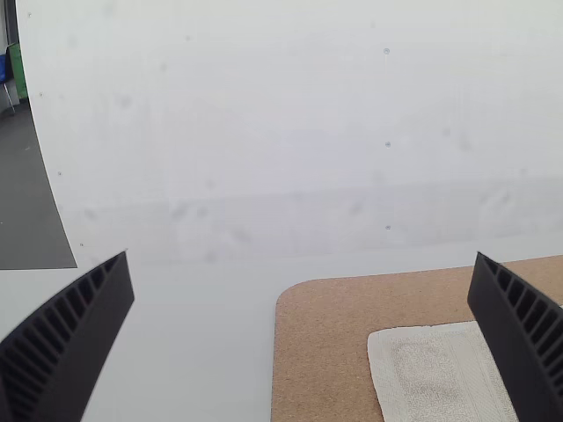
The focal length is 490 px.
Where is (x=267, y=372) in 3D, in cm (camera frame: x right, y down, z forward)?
(-2.8, 12.1, 36.7)

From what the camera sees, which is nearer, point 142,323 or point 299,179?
point 142,323

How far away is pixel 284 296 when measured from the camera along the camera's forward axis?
1.460ft

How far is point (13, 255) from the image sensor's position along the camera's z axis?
139.9cm

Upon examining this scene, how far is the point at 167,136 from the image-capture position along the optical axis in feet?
2.314

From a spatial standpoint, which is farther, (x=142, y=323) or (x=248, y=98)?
(x=248, y=98)

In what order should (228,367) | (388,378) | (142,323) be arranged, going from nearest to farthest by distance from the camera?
(388,378) → (228,367) → (142,323)

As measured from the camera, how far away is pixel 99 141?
0.704m

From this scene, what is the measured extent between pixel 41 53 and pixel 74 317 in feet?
2.260

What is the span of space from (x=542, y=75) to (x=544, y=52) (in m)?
0.040

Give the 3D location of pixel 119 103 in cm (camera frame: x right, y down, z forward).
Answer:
(-28.0, -17.7, 67.2)

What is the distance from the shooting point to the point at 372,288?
0.446m

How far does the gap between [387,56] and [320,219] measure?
0.285 metres

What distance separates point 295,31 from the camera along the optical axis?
2.055ft

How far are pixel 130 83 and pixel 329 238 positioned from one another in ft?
1.344

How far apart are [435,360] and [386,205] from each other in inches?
17.39

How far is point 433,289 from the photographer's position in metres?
0.436

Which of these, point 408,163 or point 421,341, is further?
point 408,163

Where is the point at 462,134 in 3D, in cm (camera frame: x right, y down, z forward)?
(24.8, -13.2, 71.4)

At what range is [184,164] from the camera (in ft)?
2.401

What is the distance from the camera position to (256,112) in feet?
2.269

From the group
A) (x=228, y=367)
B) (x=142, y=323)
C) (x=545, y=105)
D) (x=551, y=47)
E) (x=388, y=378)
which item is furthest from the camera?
(x=545, y=105)

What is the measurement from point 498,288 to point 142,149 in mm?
687
